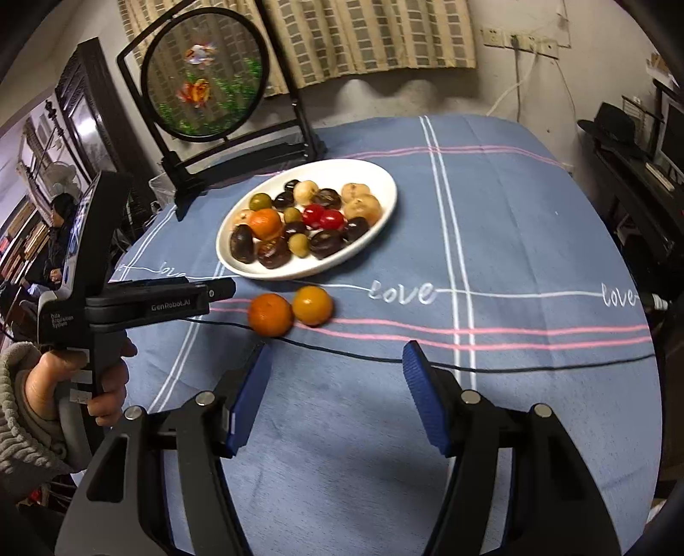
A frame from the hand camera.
<question>From this vantage point, how far off is the spot at pixel x=426, y=227? Roughly is fine.</question>
<answer>Measured from the camera, the spot at pixel x=426, y=227 is 29 centimetres away.</answer>
<question>Tell me how far into the scene the spot at pixel x=468, y=113 sits, measured from the camera. Roughly is fine.</question>
<answer>The spot at pixel x=468, y=113 has a depth from the camera of 82 centimetres.</answer>
<question>Report the depth value at the spot at pixel x=417, y=375. Roughly is fine.</question>
<answer>Measured from the camera, the spot at pixel x=417, y=375 is 10 centimetres away.</answer>
<question>Out of the spot at pixel x=534, y=156 and the spot at pixel x=340, y=438, which one is the farther away?</question>
<answer>Ranking the spot at pixel x=534, y=156 and the spot at pixel x=340, y=438 by depth, the farther comes out as the spot at pixel x=534, y=156.</answer>
